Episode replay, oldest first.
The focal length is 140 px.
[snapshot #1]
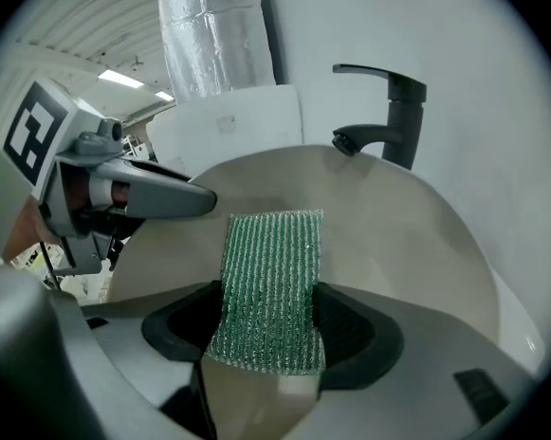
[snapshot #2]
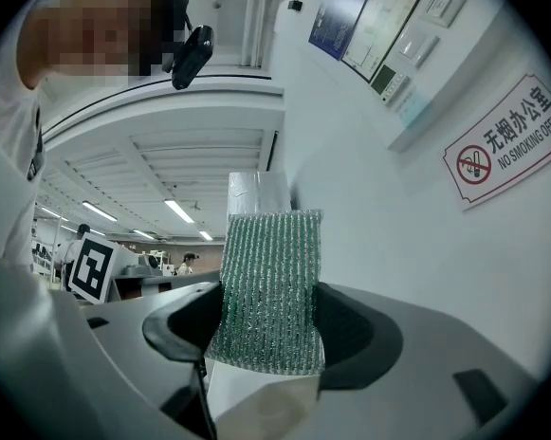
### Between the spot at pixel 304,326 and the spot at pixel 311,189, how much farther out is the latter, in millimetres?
638 mm

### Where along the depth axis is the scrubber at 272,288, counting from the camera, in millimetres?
89 mm

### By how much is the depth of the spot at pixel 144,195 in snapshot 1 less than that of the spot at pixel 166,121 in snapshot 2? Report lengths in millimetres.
880 mm

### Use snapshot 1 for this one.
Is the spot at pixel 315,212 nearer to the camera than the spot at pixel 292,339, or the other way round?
the spot at pixel 292,339

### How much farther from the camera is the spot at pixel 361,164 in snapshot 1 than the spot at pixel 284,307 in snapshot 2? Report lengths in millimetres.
53 mm

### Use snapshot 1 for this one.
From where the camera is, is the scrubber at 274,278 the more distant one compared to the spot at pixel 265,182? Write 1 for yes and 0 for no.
0

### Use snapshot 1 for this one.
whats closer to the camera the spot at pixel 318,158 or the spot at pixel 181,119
the spot at pixel 318,158

